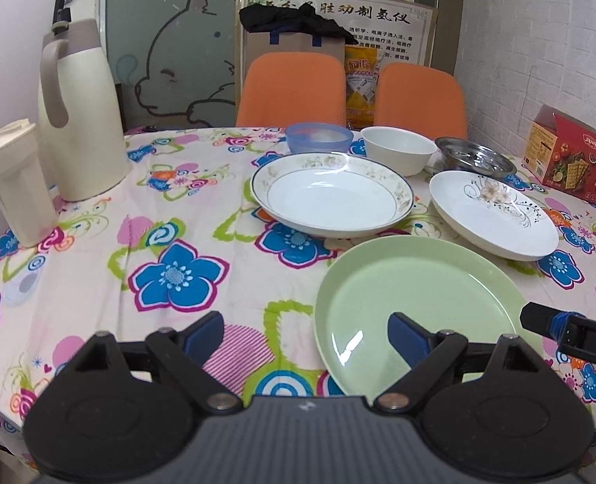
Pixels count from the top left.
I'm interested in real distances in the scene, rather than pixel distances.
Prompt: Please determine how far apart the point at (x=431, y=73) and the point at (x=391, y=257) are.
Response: 96.2cm

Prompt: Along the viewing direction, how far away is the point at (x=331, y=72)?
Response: 83.9cm

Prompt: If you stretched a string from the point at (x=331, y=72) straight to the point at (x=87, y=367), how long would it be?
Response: 99.0cm

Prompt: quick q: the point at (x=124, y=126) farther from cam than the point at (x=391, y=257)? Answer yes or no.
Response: yes

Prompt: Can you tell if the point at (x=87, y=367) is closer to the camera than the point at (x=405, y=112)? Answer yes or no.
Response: yes

